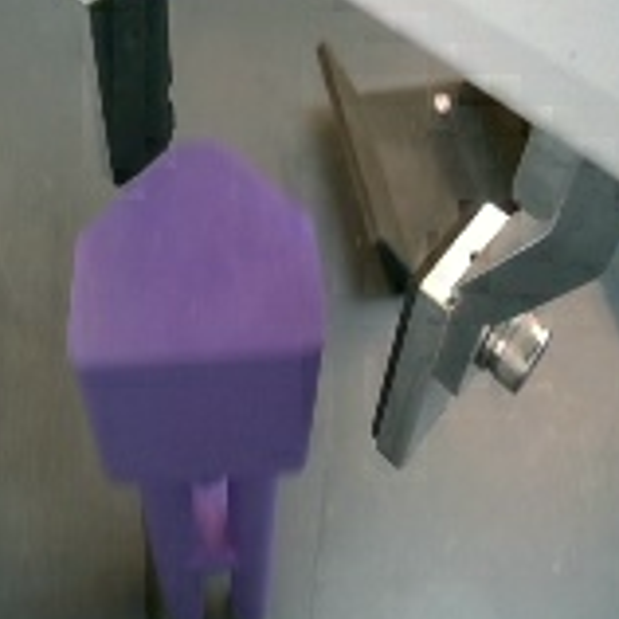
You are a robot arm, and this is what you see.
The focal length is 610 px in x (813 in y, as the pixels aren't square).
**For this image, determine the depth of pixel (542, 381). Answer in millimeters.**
About 312mm.

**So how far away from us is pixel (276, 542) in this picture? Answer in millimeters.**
About 259mm.

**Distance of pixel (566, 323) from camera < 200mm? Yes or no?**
No.

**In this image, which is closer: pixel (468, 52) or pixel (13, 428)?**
Pixel (468, 52).

